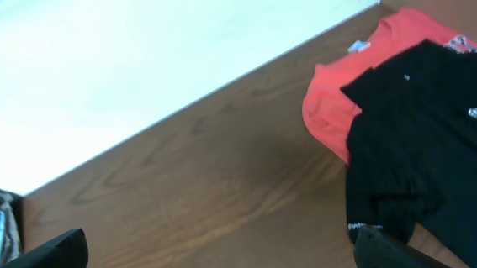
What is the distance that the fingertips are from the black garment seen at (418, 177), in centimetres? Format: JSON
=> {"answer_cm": 43.9}
